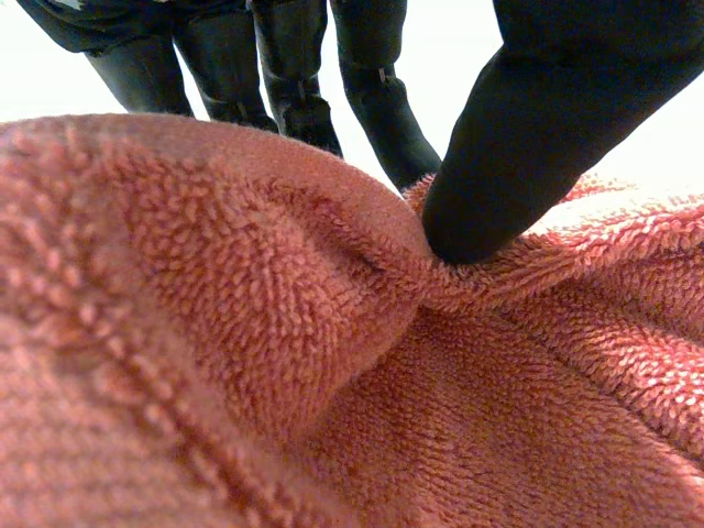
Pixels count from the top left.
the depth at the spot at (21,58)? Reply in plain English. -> The range from the camera to the spot at (21,58) is 815 millimetres.
